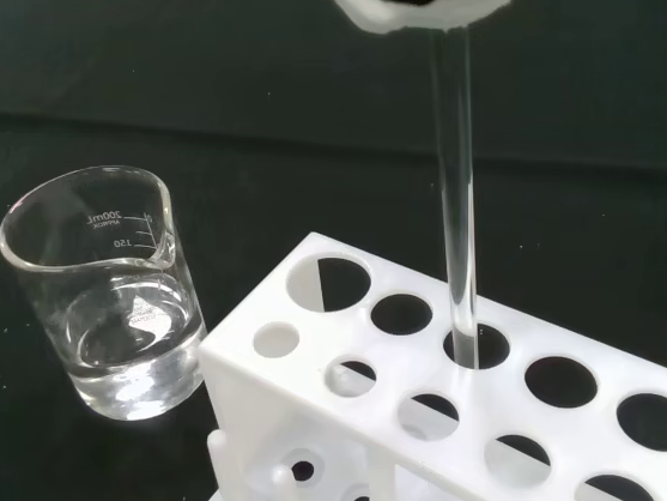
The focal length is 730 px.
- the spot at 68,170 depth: 490 mm
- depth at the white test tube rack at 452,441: 215 mm
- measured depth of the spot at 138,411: 333 mm
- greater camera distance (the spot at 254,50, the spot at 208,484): The spot at 254,50
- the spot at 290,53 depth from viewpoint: 592 mm
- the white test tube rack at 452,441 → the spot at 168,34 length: 514 mm
